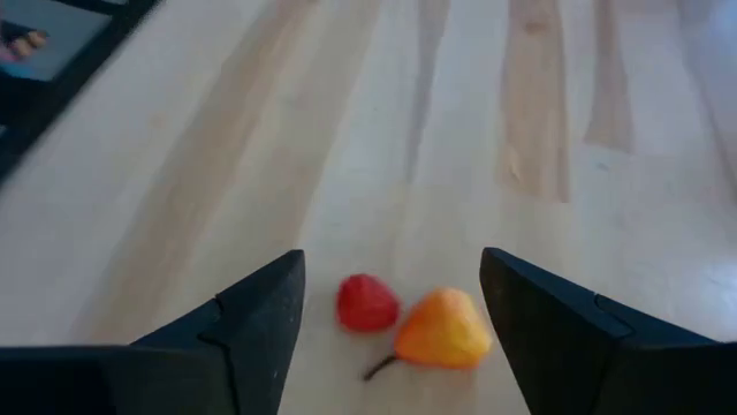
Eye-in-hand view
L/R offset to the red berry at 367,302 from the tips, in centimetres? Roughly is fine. 1 centimetre left
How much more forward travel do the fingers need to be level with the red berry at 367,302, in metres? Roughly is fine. 0.03 metres
